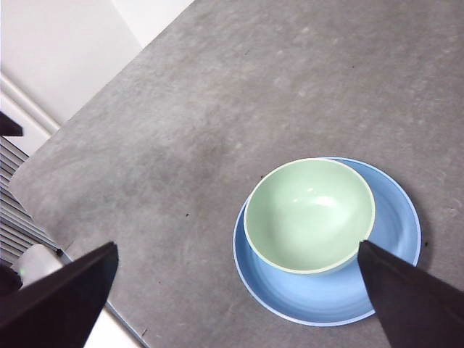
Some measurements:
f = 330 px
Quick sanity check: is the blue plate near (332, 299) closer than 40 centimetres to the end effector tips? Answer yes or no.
Yes
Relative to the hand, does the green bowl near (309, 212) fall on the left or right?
Right, I think.
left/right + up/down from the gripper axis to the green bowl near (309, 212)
The gripper should go 3.4 inches right and 4.6 inches down.
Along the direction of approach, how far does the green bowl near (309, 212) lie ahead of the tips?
Approx. 9.8 inches.
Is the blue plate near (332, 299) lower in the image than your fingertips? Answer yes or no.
Yes.
